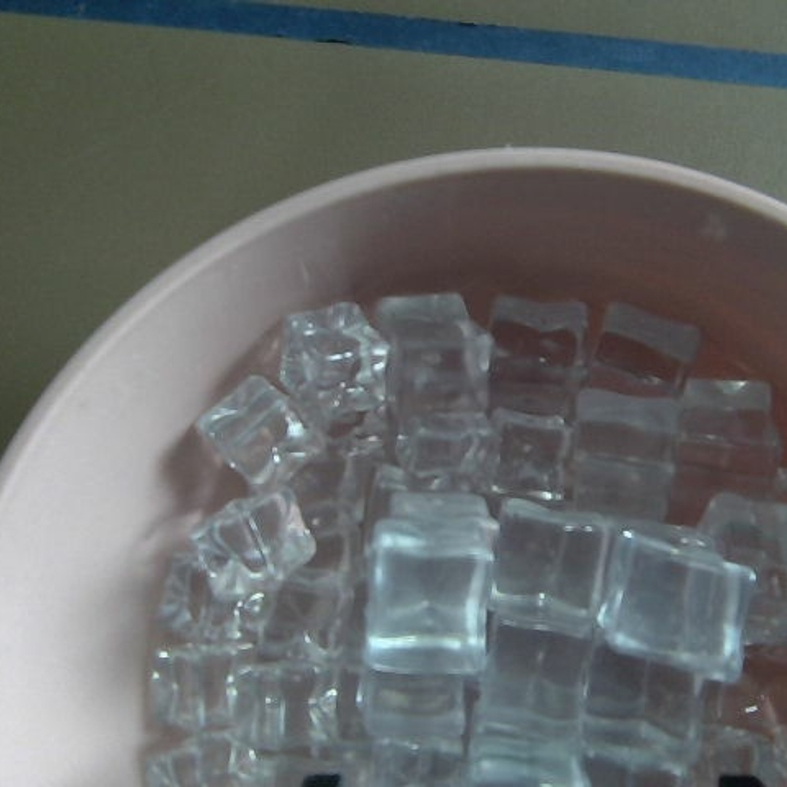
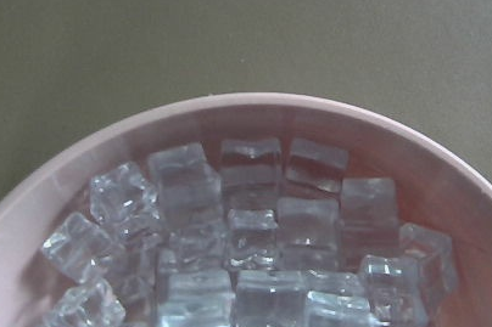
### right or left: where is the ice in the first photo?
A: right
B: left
B: left

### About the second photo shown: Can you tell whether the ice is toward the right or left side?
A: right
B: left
B: left

